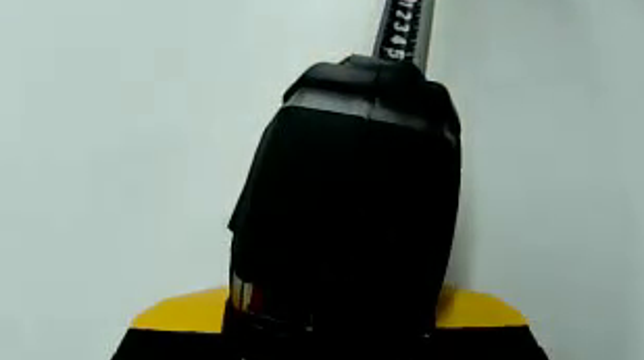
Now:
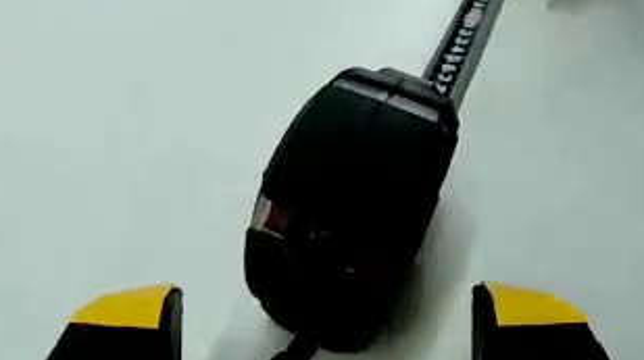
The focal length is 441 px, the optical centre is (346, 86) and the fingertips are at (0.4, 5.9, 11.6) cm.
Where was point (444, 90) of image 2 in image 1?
[406, 61]
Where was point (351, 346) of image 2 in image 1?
out of view
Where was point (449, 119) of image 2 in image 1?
[446, 121]
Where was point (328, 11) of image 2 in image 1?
out of view
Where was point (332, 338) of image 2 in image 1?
out of view
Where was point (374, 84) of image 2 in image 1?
[345, 90]
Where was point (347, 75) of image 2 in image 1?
[308, 82]
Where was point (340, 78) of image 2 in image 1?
[301, 87]
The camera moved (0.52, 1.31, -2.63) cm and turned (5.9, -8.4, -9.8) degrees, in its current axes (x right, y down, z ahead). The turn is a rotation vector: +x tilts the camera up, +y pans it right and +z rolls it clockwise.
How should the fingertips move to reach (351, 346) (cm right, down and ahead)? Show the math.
Same point in image 1: out of view, so can't triangulate
Estimated depth ≈ 13.3 cm
Right of the camera ≈ 0.2 cm
Down from the camera ≈ 9.0 cm
From the fingertips = (right, down, depth) − fingertips = (0.2, 9.0, 13.3) − (0.4, 5.9, 11.6) = (-0.2, 3.1, 1.7) cm
Would closing now pinch that exact spot? no
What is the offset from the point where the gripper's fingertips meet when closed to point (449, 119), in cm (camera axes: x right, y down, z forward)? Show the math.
Same point in image 1: (446, 121)
Lens distortion: small
Corrected for the turn = (446, 121) rotated by (-5.9, 8.4, 9.8) degrees = (507, 193)
Shift in y = 193 − 119 = 74 px
Pixels from centre = 193 − 86 = 107 px
Depth = (focal length × move down − pixels from centre × move ahead) ÷ shift = (441 × 1.31 − 107 × (-2.63)) ÷ 74 = (577.71 − (-281.41)) ÷ 74 = 859.12 ÷ 74 = 11.6 cm
Right of the camera = (x − centre x) × depth ÷ focal length = (449 − 346) × 11.6 ÷ 441 = 2.7 cm
Down from the camera = (y − centre y) × depth ÷ focal length = (119 − 86) × 11.6 ÷ 441 = 0.9 cm
From the fingertips = (right, down, depth) − fingertips = (2.7, 0.9, 11.6) − (0.4, 5.9, 11.6) = (2.3, -5.0, 0.0) cm
Would closing now pinch that exact spot? no
